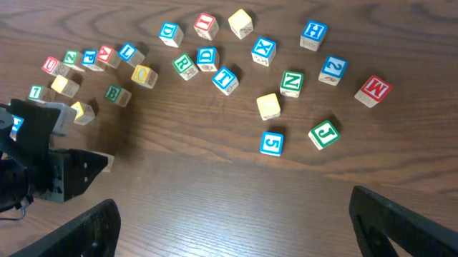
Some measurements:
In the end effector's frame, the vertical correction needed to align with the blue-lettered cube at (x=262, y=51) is 2.9 centimeters up.
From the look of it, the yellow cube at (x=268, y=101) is 35.2 centimeters from the camera.
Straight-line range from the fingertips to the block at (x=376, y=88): 32.3 centimeters.
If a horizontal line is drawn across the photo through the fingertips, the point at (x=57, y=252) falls below it.
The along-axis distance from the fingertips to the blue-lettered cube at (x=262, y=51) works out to 31.6 centimeters.
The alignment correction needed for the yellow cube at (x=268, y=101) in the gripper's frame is 6.0 centimeters right and 3.9 centimeters down.
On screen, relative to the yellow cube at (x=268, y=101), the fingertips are lower.
